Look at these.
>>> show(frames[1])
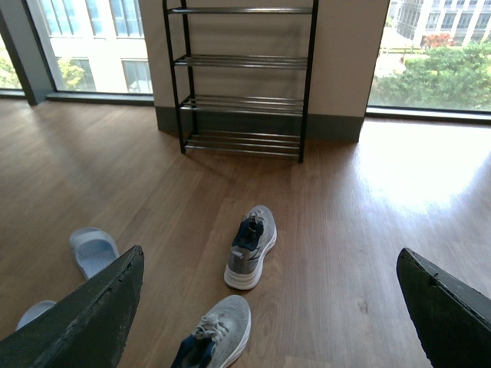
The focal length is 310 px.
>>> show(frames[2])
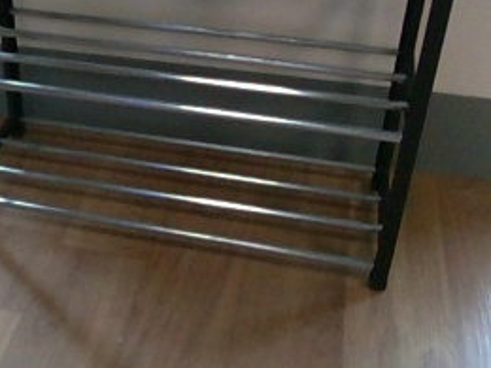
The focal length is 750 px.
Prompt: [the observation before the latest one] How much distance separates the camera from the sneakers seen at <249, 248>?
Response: 0.674 m.

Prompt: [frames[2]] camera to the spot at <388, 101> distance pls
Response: 0.907 m.

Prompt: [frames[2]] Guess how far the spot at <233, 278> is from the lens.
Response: 0.862 m.

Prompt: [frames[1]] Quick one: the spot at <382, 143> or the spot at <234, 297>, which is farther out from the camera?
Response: The spot at <382, 143>.

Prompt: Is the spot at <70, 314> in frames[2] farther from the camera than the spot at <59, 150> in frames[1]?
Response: Nope.

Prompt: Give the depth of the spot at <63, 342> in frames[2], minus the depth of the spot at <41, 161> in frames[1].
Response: -0.442 m.

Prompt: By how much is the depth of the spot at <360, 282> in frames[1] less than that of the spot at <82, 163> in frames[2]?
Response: 0.286 m.

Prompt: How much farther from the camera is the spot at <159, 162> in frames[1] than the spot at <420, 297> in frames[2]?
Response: 0.342 m.

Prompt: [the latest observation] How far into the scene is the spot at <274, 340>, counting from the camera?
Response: 0.792 m.

